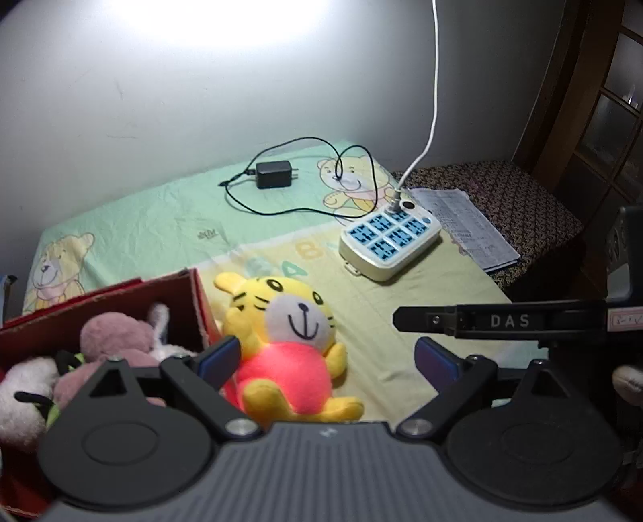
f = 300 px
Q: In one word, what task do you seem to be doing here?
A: Tidying
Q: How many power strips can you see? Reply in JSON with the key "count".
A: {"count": 1}
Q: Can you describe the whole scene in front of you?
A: I'm looking at a surface covered with a pale green and yellow sheet printed with cartoon bears, against a plain grey wall. A yellow tiger plush sits beside a red box of soft toys, with a black charger and its cable and a white power strip behind. To the right there are some papers on a dark patterned seat, and my black gripper is in the foreground.
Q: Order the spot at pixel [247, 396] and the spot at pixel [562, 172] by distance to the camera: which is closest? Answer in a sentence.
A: Of the spot at pixel [247, 396] and the spot at pixel [562, 172], the shallower in depth is the spot at pixel [247, 396].
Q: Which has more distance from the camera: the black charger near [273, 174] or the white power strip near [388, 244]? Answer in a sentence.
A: Measured from the camera, the farther of the white power strip near [388, 244] and the black charger near [273, 174] is the black charger.
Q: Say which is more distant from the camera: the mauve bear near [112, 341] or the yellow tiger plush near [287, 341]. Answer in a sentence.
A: Of the mauve bear near [112, 341] and the yellow tiger plush near [287, 341], the more distant from the viewpoint is the yellow tiger plush.
